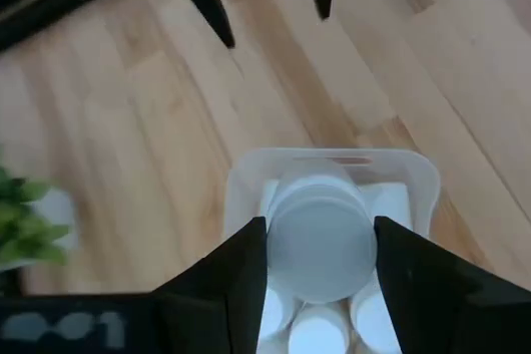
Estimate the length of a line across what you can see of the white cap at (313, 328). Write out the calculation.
True size ≈ 3.5 cm
Edges: (292, 328), (349, 328)
Apparent size = 349 − 292 = 57 px
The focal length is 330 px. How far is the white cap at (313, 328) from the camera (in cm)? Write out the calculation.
Depth = focal length × true size / apparent size = 330 × 3.5 / 57 = 20.3 cm
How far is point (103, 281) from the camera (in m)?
0.308
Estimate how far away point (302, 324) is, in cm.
20.2
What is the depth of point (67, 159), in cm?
34.0
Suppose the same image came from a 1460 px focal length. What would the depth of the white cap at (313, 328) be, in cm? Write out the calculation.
Depth = focal length × true size / apparent size = 1460 × 3.5 / 57 = 89.6 cm
